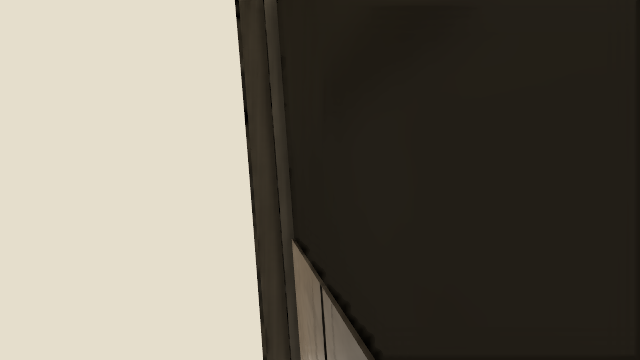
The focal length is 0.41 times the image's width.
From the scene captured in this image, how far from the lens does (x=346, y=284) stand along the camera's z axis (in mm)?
196

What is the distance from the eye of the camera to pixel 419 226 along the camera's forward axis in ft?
0.336

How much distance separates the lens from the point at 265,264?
467 millimetres

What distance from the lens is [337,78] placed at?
18.1 centimetres

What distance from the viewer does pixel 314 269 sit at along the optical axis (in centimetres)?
30.5

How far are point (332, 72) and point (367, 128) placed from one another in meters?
0.071

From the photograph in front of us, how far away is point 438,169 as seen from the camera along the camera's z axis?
90mm

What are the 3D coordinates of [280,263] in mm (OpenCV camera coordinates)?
(-69, 146, 473)

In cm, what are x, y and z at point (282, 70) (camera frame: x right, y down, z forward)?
(-6.1, -17.8, 43.9)

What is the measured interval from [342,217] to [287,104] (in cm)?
27.1

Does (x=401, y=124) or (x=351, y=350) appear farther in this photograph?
(x=351, y=350)

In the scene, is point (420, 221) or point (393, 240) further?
point (393, 240)

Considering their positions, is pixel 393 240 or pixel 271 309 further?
pixel 271 309

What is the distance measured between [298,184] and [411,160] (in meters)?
0.274

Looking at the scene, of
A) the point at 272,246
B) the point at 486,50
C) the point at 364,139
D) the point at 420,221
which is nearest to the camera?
the point at 486,50

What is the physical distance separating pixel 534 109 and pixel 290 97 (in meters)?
0.349

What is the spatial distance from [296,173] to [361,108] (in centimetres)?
24.2

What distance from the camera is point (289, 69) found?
0.370m

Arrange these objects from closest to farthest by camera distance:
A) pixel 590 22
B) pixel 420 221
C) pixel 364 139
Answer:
pixel 590 22 → pixel 420 221 → pixel 364 139

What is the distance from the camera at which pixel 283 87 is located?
44.3cm

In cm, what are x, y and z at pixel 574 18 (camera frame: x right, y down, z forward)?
(4.7, -3.0, 5.0)

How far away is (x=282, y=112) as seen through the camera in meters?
0.451

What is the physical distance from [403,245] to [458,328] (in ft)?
0.117
